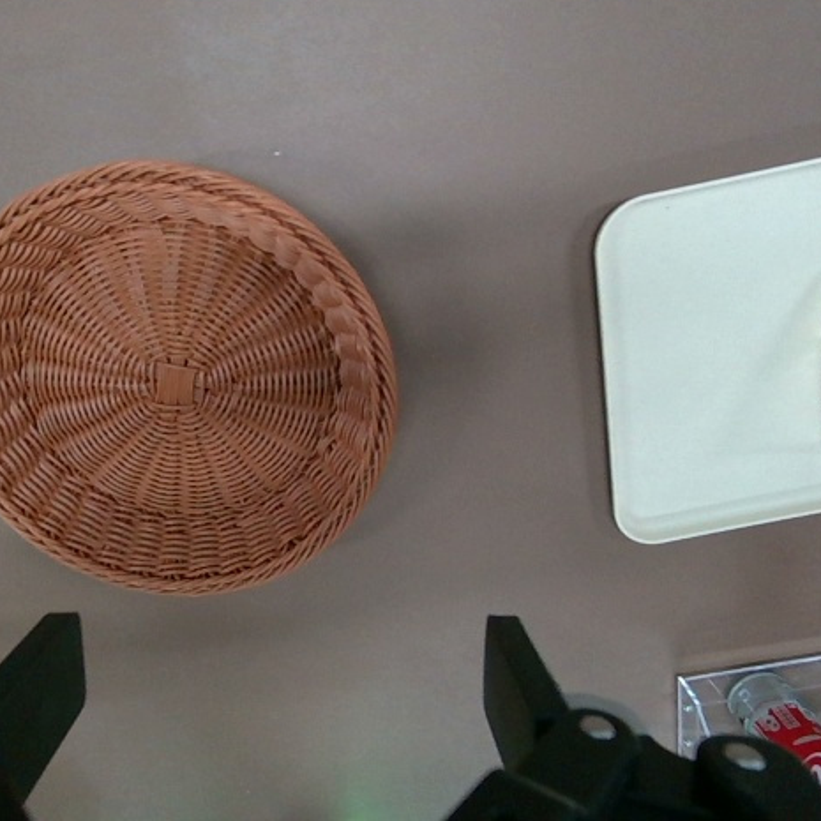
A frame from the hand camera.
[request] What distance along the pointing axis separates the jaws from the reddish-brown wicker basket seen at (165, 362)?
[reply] 31.1 centimeters in the pointing direction.
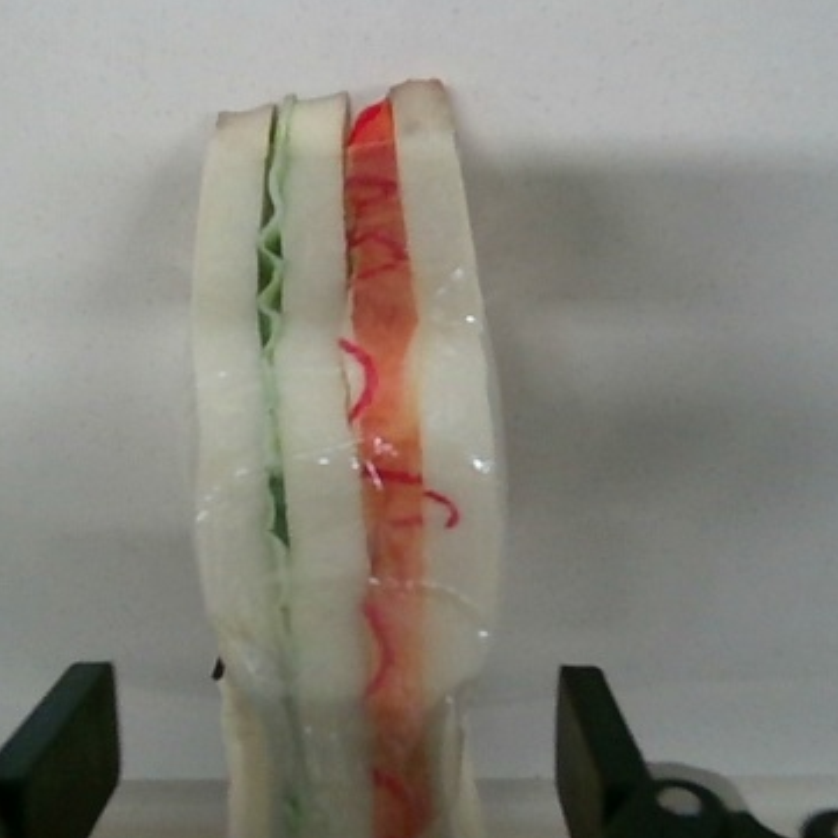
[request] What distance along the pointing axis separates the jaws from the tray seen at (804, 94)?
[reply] 3.7 centimeters in the pointing direction.
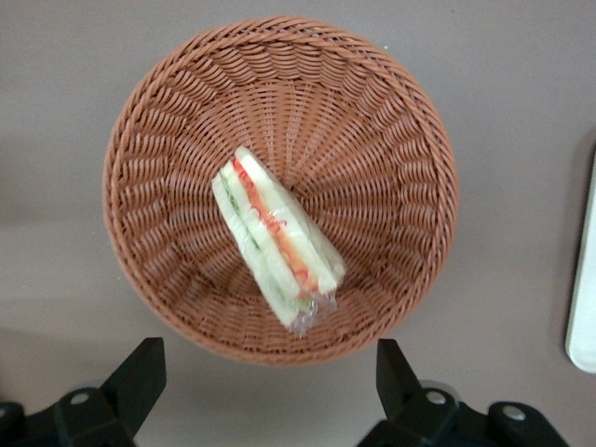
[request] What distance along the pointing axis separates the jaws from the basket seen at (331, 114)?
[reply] 17.4 centimeters in the pointing direction.
